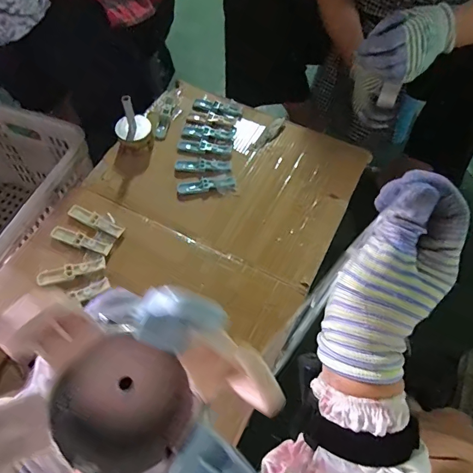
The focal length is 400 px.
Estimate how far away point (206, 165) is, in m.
0.702
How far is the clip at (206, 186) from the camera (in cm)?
68.8
